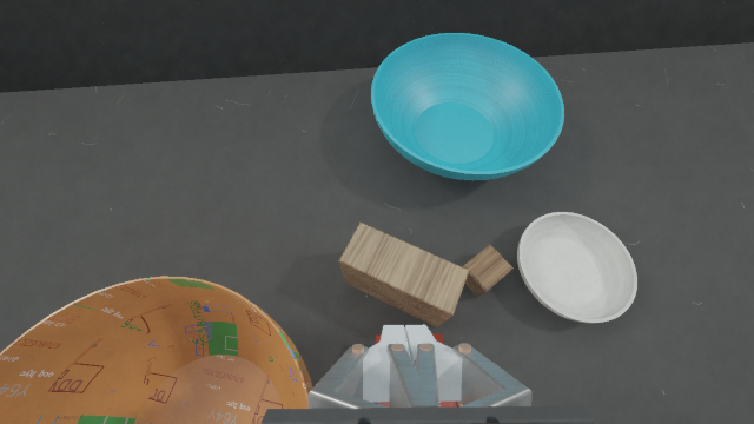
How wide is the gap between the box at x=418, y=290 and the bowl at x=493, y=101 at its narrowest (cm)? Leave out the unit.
7.3
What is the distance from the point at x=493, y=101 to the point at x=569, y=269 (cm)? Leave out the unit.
19.1
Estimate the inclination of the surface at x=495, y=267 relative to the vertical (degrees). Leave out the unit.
90
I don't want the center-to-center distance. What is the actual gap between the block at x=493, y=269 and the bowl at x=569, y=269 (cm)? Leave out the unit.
0.6
